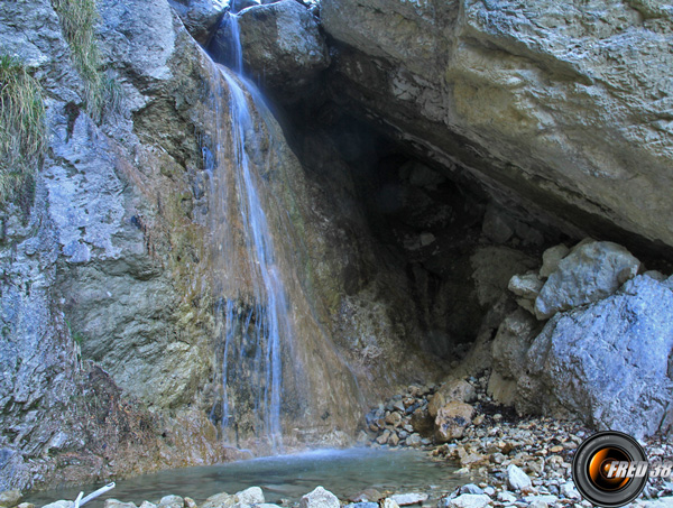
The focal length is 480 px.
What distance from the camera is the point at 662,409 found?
454cm

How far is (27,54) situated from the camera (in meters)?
4.40

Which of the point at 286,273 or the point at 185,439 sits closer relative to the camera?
the point at 185,439

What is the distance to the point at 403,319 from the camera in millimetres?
8336

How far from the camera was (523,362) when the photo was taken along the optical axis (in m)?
6.04

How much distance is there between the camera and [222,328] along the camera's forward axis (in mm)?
5281

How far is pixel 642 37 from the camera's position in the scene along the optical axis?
14.5ft

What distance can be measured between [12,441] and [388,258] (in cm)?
679

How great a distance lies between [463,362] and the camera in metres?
7.57

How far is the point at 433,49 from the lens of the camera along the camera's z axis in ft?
19.6

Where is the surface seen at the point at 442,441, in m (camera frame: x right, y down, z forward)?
(1.23, 2.17, 5.55)

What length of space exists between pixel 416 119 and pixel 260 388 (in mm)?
4535

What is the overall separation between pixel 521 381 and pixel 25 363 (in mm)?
5184

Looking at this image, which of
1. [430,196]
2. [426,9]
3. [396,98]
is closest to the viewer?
[426,9]

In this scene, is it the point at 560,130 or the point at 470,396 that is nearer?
the point at 560,130

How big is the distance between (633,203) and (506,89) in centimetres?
185

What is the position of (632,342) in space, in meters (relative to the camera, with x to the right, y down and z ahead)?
(3.06, 0.92, 4.96)

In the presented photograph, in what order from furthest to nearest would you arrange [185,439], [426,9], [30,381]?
[426,9], [185,439], [30,381]

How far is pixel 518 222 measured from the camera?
340 inches

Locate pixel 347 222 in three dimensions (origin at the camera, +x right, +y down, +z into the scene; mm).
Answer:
(194, -572, 8719)

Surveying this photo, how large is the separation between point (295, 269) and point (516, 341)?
317cm

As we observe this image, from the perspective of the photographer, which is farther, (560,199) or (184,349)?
(560,199)

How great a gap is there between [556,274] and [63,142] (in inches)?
225
